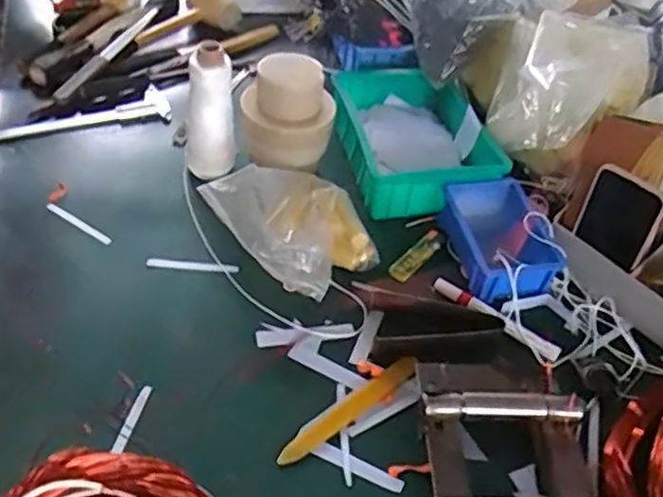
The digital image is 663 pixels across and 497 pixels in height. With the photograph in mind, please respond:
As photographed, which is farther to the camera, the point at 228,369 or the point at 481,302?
the point at 481,302

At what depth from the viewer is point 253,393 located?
24.49 inches

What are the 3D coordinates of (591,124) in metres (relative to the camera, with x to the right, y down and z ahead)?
(0.299, -0.143, 0.746)

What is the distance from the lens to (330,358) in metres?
0.661

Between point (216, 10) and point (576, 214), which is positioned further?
point (216, 10)

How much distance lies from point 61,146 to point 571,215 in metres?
0.638

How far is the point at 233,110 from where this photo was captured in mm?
766

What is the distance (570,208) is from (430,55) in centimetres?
30.8

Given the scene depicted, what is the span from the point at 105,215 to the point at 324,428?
36.7 cm

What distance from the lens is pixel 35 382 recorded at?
598mm

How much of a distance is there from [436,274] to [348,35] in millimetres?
385

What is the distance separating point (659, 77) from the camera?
2.933ft

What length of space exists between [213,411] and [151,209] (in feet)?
0.944

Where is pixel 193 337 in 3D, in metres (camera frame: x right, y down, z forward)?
(-0.137, 0.087, 0.660)

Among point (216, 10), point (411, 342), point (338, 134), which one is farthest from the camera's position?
point (216, 10)

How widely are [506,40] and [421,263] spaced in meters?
0.358

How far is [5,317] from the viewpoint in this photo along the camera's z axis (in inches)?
25.22

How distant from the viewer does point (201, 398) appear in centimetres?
61.3

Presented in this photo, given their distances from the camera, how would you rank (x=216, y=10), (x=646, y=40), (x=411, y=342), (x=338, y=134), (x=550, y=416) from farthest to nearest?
(x=216, y=10), (x=338, y=134), (x=646, y=40), (x=411, y=342), (x=550, y=416)

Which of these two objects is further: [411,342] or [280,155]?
[280,155]

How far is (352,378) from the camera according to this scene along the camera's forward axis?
2.109ft

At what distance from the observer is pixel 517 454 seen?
592mm

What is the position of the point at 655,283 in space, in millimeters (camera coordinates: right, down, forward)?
(331, 35, 677)
